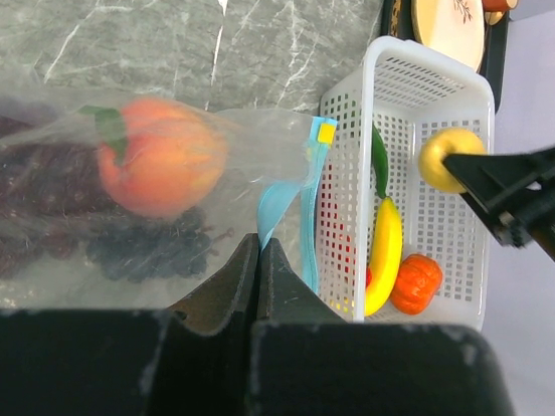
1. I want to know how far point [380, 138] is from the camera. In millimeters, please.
490 mm
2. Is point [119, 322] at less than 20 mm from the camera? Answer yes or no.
no
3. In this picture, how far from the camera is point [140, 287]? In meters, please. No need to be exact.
0.34 m
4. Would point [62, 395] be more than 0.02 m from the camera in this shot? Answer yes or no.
yes
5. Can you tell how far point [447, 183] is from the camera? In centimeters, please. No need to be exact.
42 cm
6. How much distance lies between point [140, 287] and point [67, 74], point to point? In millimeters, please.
182 mm
